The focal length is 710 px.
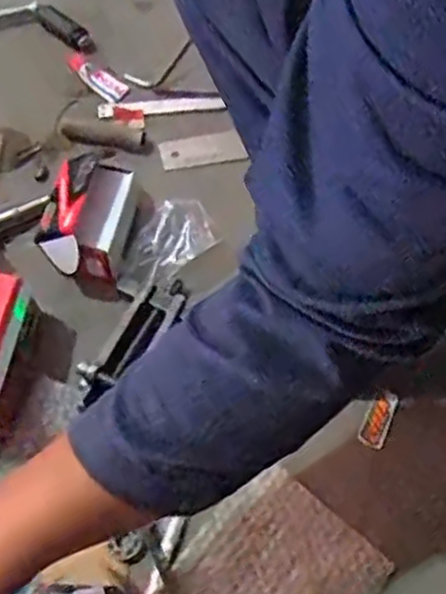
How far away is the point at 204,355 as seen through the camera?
15.45 inches

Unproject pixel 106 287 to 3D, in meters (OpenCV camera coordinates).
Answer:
(-0.108, -0.010, 0.665)

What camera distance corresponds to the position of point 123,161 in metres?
0.734

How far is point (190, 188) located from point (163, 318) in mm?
145

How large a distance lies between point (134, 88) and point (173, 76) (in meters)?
0.046

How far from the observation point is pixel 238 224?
0.663 m

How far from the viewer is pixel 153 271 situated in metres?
0.646

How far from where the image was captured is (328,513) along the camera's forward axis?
0.572m

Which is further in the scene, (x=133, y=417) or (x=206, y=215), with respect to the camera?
(x=206, y=215)

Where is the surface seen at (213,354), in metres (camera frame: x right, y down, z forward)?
(-0.005, 0.031, 0.392)

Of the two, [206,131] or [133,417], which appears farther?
[206,131]

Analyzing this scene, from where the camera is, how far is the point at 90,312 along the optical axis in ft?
2.152

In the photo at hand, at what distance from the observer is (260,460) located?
1.335 ft

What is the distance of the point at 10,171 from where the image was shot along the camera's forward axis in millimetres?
724

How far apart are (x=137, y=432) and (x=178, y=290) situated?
0.274 metres

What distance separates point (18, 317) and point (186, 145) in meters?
0.272

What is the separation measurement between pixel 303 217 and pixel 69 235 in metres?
0.298

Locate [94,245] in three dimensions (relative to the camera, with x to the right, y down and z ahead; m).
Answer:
(-0.111, -0.045, 0.618)

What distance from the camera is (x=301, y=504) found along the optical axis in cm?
57.5

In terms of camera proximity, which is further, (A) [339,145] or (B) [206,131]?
(B) [206,131]

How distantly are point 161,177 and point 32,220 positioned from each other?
0.440ft

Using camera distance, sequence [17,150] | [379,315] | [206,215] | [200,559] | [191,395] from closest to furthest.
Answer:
[379,315] → [191,395] → [200,559] → [206,215] → [17,150]

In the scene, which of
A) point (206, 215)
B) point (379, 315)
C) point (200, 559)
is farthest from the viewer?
point (206, 215)
